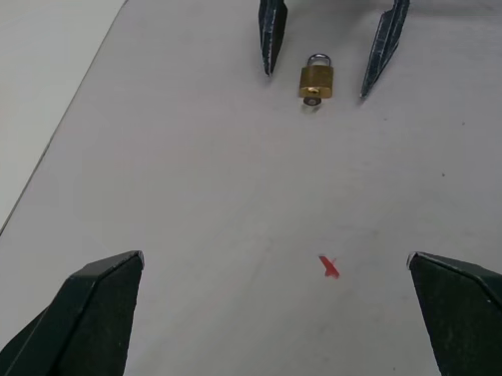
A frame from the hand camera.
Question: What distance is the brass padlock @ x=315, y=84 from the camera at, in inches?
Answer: 10.5

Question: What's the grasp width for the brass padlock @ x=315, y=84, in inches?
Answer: 0.9

